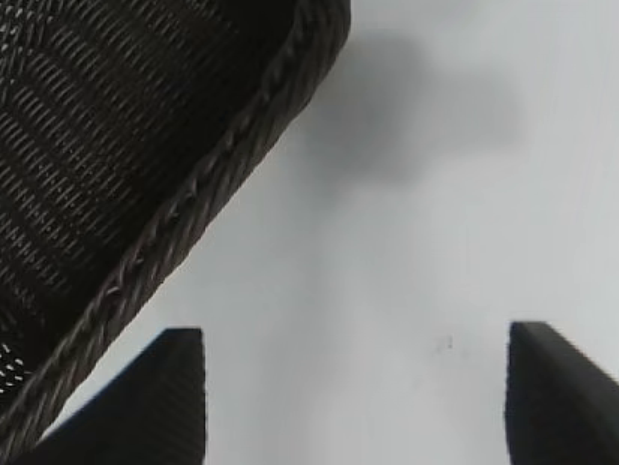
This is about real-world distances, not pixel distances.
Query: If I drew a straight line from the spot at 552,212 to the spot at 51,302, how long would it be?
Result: Straight line: 8.9 inches.
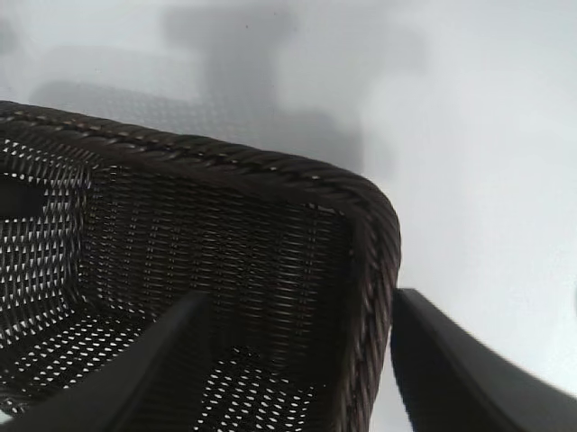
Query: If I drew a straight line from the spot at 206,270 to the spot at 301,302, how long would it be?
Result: Straight line: 2.8 inches.
